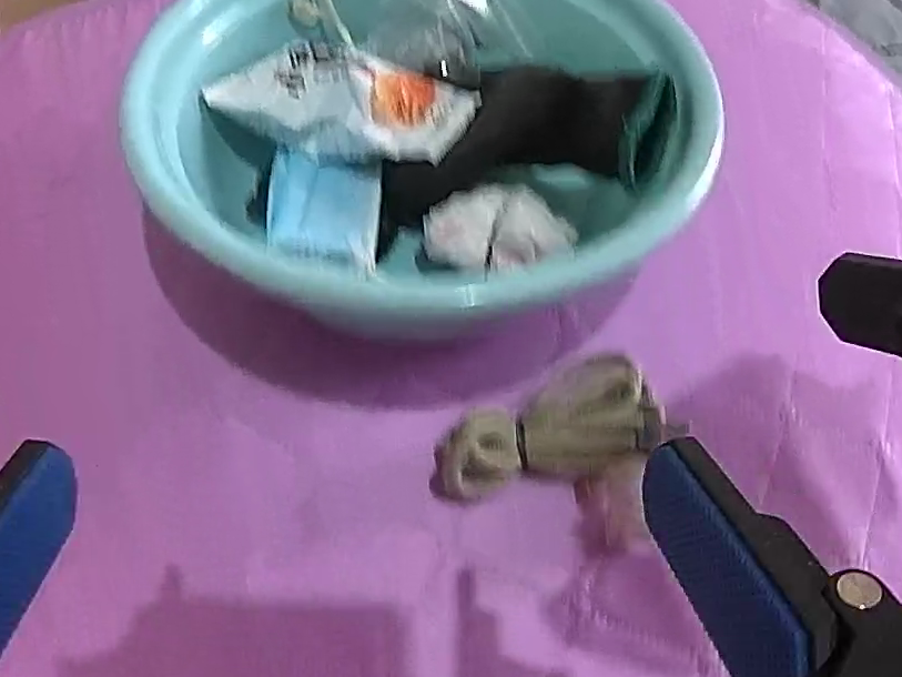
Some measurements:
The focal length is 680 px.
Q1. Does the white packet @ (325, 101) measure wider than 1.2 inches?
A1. yes

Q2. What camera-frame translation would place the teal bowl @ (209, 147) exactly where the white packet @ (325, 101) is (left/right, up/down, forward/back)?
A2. 2.4 inches to the right / 0.8 inches up / 0.5 inches back

